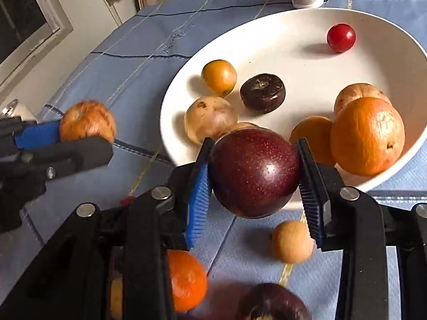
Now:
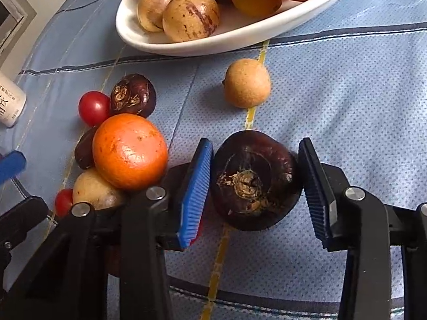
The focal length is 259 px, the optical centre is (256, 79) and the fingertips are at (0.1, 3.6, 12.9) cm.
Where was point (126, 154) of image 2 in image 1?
[174, 287]
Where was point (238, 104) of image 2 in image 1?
[279, 256]
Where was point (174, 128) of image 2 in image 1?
[214, 257]
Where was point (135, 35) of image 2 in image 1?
[180, 146]
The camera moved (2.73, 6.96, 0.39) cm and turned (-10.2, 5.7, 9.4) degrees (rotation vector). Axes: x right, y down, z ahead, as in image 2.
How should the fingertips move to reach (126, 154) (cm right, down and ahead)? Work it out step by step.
Match in image 1: (174, 287)
Lens distortion: too large to triangulate
Estimated depth ≈ 11.8 cm
Right of the camera ≈ -6.8 cm
Down from the camera ≈ 3.9 cm
From the fingertips = (right, down, depth) - fingertips = (-6.8, 3.9, 11.8) - (0.1, 3.6, 12.9) = (-6.9, 0.3, -1.1) cm
Between the fingers? no
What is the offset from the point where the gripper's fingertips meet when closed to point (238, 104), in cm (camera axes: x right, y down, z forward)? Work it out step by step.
Match in image 1: (279, 256)
Lens distortion: too large to triangulate
Estimated depth ≈ 14.7 cm
Right of the camera = (x - centre x) × depth / focal length = (238 - 256) × 14.7 / 259 = -1.0 cm
Down from the camera = (y - centre y) × depth / focal length = (104 - 79) × 14.7 / 259 = 1.4 cm
From the fingertips = (right, down, depth) - fingertips = (-1.0, 1.4, 14.7) - (0.1, 3.6, 12.9) = (-1.1, -2.2, 1.8) cm
Between the fingers? no
